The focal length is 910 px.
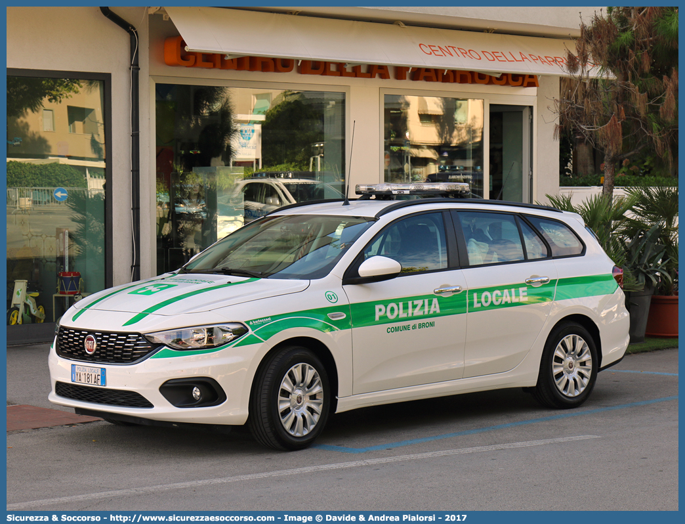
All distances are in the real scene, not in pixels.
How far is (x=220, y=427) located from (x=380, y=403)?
129 centimetres

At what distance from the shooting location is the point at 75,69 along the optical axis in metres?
11.7

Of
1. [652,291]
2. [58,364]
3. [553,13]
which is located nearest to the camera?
[58,364]

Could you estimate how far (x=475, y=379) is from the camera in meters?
7.32

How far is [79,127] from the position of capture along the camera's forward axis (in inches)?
470

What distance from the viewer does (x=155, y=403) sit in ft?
19.6

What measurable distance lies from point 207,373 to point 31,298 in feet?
21.5

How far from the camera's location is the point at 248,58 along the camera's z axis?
1285 centimetres

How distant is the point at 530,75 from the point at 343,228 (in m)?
9.61

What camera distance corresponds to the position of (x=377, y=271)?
6566 mm

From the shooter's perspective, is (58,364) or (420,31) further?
(420,31)

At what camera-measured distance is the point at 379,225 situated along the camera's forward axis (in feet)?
23.2

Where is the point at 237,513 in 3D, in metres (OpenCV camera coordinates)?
(-0.56, 1.35, 4.89)

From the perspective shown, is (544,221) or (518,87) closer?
(544,221)

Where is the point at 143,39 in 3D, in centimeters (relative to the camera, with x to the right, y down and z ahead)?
(-267, -298, 1224)

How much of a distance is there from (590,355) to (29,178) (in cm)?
737

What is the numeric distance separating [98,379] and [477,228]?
3.32m

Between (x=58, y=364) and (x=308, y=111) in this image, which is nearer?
(x=58, y=364)

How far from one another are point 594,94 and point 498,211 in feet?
20.7

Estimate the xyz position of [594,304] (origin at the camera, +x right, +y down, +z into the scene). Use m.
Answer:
(2.23, 0.37, 8.09)

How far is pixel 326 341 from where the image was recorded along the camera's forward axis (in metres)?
6.41

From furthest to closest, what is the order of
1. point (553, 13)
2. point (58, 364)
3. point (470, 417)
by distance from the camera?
1. point (553, 13)
2. point (470, 417)
3. point (58, 364)

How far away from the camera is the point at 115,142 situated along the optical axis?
12117 mm
